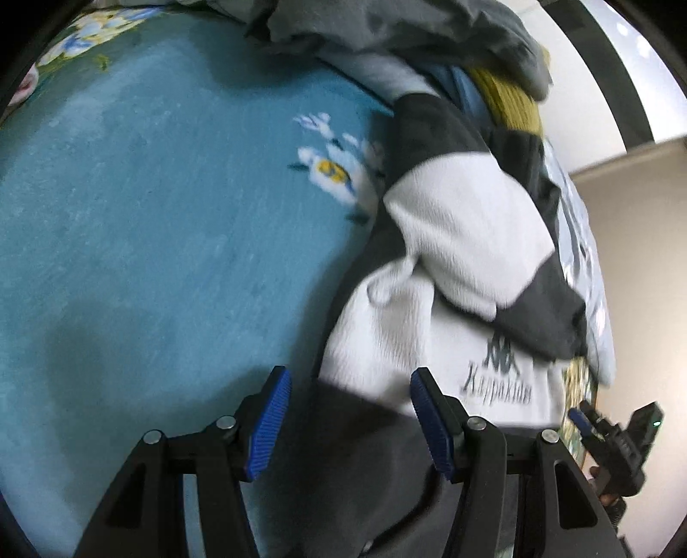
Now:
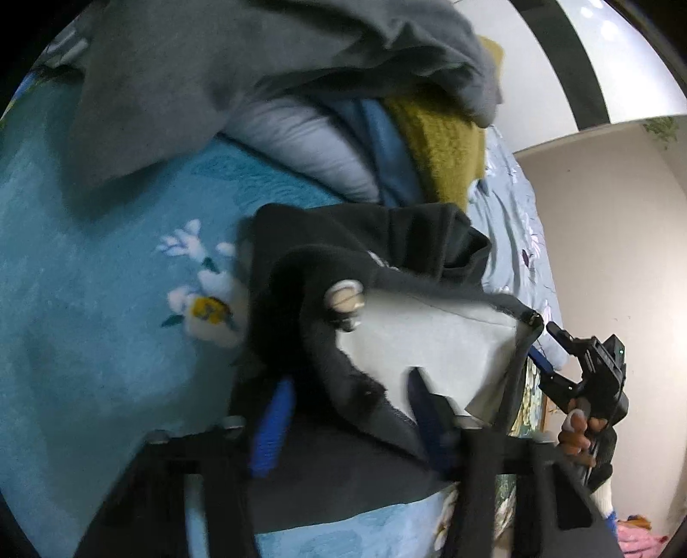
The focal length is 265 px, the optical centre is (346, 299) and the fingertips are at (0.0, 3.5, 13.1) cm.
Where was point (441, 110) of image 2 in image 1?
[507, 77]
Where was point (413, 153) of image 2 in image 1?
[491, 107]
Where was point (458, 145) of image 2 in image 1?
[523, 107]
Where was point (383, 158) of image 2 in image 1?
[468, 108]
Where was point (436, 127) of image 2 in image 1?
[505, 90]
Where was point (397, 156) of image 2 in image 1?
[479, 108]
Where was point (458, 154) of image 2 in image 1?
[524, 114]
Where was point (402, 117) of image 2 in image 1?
[480, 80]
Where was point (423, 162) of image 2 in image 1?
[499, 114]
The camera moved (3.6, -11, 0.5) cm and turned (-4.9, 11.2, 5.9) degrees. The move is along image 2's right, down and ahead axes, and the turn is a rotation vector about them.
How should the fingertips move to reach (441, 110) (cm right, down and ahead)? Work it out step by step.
Match in image 1: (507, 77)
Lens distortion: too large to triangulate
Depth by eye ≈ 17.8 cm
Right of the camera ≈ 8.4 cm
Down from the camera ≈ -16.7 cm
From the fingertips = (right, down, depth) - fingertips = (8.4, -16.7, 17.8) - (0.0, 3.5, 13.1) = (8.4, -20.2, 4.7) cm
Is that point where the fingertips would close? no
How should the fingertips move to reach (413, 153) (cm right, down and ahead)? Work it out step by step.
Match in image 1: (491, 107)
Lens distortion: too large to triangulate
Depth by eye ≈ 20.3 cm
Right of the camera ≈ 5.9 cm
Down from the camera ≈ -12.9 cm
From the fingertips = (right, down, depth) - fingertips = (5.9, -12.9, 20.3) - (0.0, 3.5, 13.1) = (5.9, -16.4, 7.2) cm
Is that point where the fingertips would close? no
